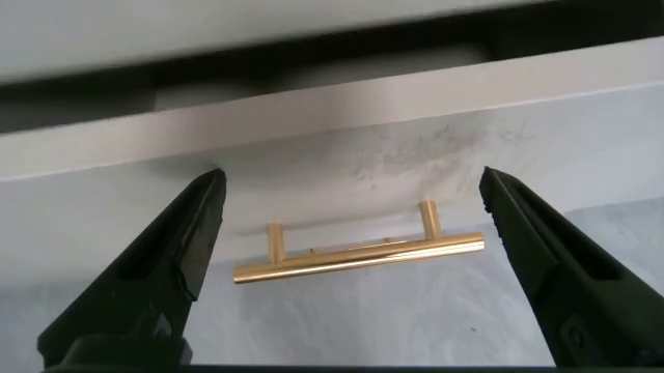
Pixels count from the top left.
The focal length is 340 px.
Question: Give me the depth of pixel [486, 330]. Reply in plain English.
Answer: The camera sees pixel [486, 330] at a depth of 571 millimetres.

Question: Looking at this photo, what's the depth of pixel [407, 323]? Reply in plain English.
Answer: From the lens, pixel [407, 323] is about 579 millimetres away.

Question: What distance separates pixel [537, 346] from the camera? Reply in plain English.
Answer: Pixel [537, 346] sits 570 millimetres from the camera.

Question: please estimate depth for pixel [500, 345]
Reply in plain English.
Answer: Seen from the camera, pixel [500, 345] lies at a depth of 574 millimetres.

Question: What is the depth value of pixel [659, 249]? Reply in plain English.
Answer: The camera sees pixel [659, 249] at a depth of 607 millimetres.

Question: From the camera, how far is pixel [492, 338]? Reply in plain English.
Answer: By my estimate, pixel [492, 338] is 572 millimetres from the camera.

